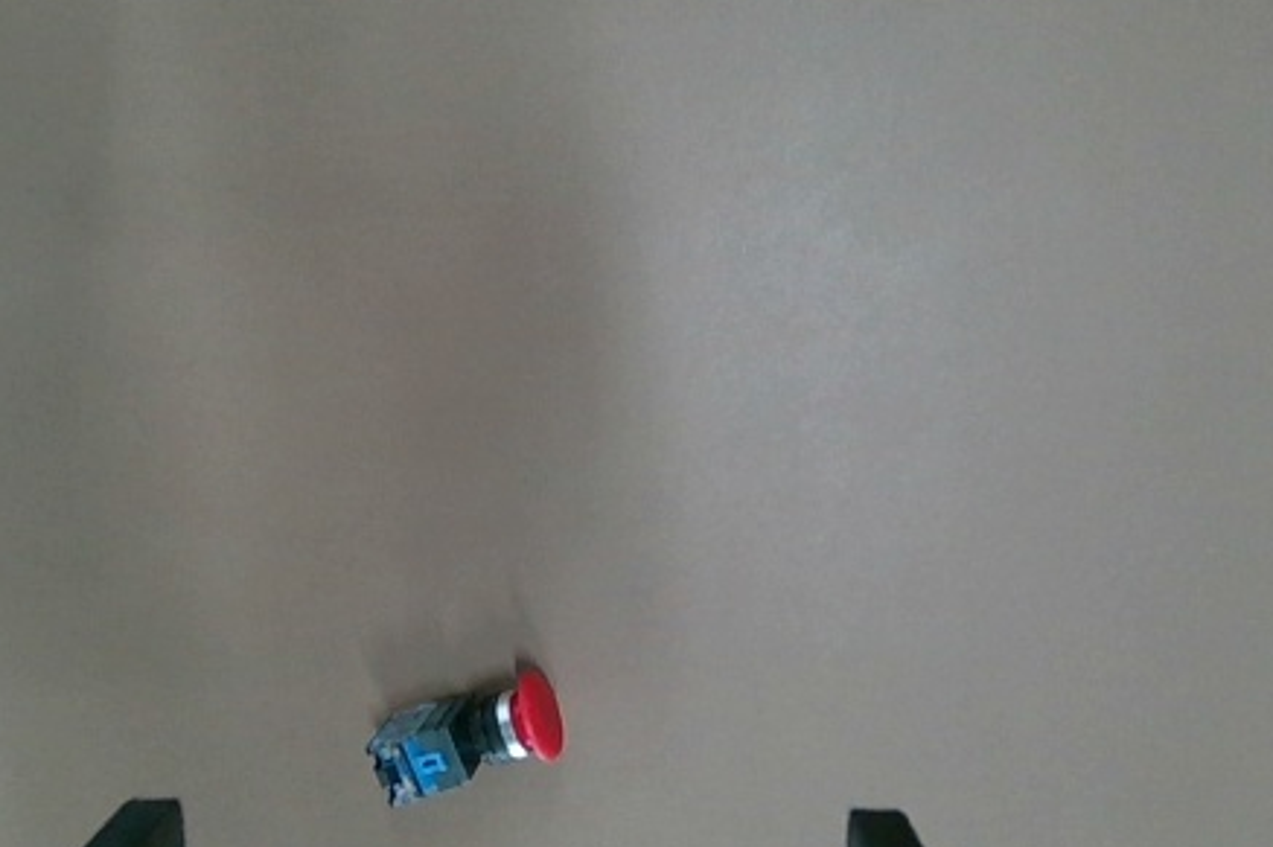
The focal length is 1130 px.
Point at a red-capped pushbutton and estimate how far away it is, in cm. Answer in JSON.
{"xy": [482, 729], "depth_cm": 47.9}
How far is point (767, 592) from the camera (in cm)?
49.1
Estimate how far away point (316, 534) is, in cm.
49.9
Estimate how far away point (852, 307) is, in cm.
46.9
